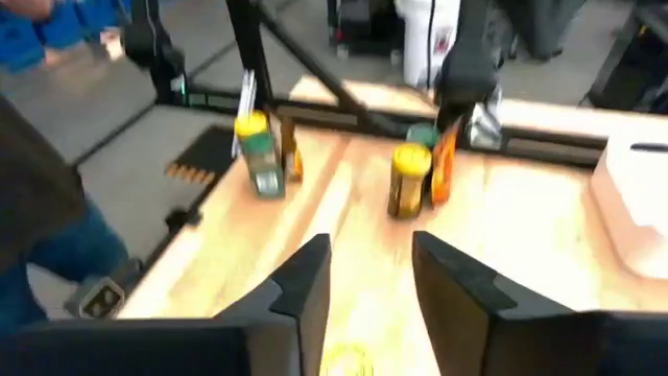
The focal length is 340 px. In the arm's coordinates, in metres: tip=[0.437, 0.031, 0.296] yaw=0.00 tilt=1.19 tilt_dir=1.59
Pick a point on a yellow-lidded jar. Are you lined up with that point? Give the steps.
Yellow-lidded jar: at (411, 157)
Where the gripper would land if it went straight down: below the image
Error right in the image ≈ 0.075 m
Error up in the image ≈ 0.275 m
Image right, in the arm's axes = (cos(yaw), sin(yaw)) = (cos(0.00), sin(0.00)) = (1.000, 0.000)
Image up, in the arm's axes = (-sin(yaw), cos(yaw)) = (0.000, 1.000)
Move = error right × image right + error up × image up = 0.075 × (1.000, 0.000) + 0.275 × (0.000, 1.000) = (0.075, 0.275) m
Target = tip + move = (0.437, 0.031) + (0.075, 0.275) = (0.512, 0.306) m
Distance to move = √(0.075² + 0.275²) = 0.285 m
Lined up (within 0.02 m)? 0.285 ≥ 0.02, so no
